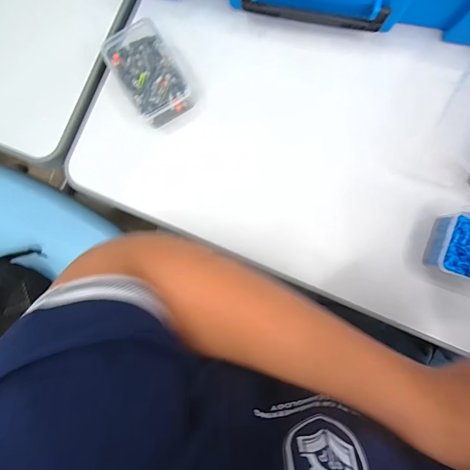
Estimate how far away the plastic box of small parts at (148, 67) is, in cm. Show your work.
Endpoints: (120, 30), (175, 119)
Real size: about 9.2 cm
Apparent size = sqrt((175 - 120)^2 + (119 - 30)^2) = 105 px
Focal length: about 310 px
Depth = focal length * real size / apparent size = 310 * 9.2 / 105 = 27.2 cm
